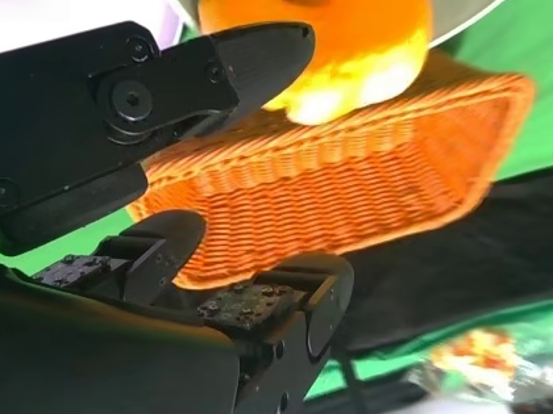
farther from camera (the spot at (270, 231) vs the spot at (478, 288)): The spot at (478, 288).
depth at the bread at (325, 7): 8.9 inches.
the spot at (261, 195) distance from viewpoint: 19.7 inches.
